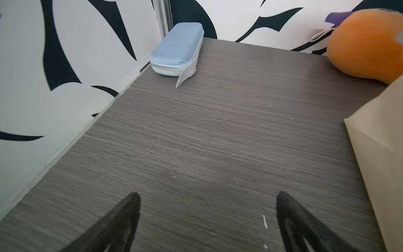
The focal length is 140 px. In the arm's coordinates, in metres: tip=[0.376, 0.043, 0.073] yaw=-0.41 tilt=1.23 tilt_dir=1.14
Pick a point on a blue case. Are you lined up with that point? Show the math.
Blue case: pixel (177, 48)
Spot straight below the gripper: (203, 218)
Offset right in the picture ~ -0.051 m
Offset up in the picture ~ 0.246 m
Picture right, in the arm's axes = (cos(yaw), sin(yaw)) = (cos(-0.41), sin(-0.41)) = (0.917, -0.399)
Picture up, in the arm's axes = (-sin(yaw), cos(yaw)) = (0.399, 0.917)
Move = offset right * picture right + offset up * picture up = -0.051 * (0.917, -0.399) + 0.246 * (0.399, 0.917) = (0.051, 0.246) m
New position = tip + move = (0.376, 0.043) + (0.051, 0.246) = (0.427, 0.289) m
Length of the move = sqrt(0.051**2 + 0.246**2) = 0.251 m
Lined up (within 0.02 m)? 0.251 >= 0.02, so no
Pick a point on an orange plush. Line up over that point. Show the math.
Orange plush: pixel (366, 45)
Spot straight below the gripper: (203, 218)
Offset right in the picture ~ 0.268 m
Offset up in the picture ~ 0.214 m
Picture right, in the arm's axes = (cos(yaw), sin(yaw)) = (cos(-0.41), sin(-0.41)) = (0.917, -0.399)
Picture up, in the arm's axes = (-sin(yaw), cos(yaw)) = (0.399, 0.917)
Move = offset right * picture right + offset up * picture up = 0.268 * (0.917, -0.399) + 0.214 * (0.399, 0.917) = (0.331, 0.089) m
New position = tip + move = (0.376, 0.043) + (0.331, 0.089) = (0.707, 0.132) m
Length of the move = sqrt(0.331**2 + 0.089**2) = 0.343 m
Lined up to begin with (within 0.02 m)? 0.343 >= 0.02, so no
